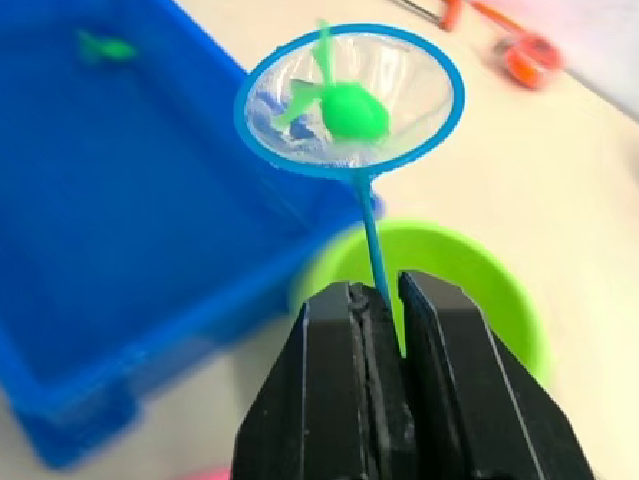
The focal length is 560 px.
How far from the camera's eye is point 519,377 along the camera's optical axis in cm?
6.5

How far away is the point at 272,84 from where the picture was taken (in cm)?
18.3

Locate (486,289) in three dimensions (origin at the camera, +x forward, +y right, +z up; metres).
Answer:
(0.296, 0.089, -0.026)

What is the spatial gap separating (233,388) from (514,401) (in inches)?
10.14

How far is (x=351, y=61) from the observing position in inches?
7.38

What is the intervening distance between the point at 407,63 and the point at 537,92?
451 millimetres

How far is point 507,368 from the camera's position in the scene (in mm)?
66

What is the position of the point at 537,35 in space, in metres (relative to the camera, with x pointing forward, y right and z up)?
(0.602, 0.238, 0.223)

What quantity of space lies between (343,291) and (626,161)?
549 mm

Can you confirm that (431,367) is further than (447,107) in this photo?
No

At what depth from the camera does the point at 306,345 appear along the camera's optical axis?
6.9cm

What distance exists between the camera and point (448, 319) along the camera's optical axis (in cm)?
7.2

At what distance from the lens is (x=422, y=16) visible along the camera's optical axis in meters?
0.595

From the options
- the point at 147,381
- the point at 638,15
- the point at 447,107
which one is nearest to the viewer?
the point at 447,107

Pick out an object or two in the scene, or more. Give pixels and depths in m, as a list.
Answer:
- green fish [351,112]: 0.175 m

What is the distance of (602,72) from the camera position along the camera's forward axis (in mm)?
585

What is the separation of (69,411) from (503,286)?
0.209 m

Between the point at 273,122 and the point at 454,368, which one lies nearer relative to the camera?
the point at 454,368
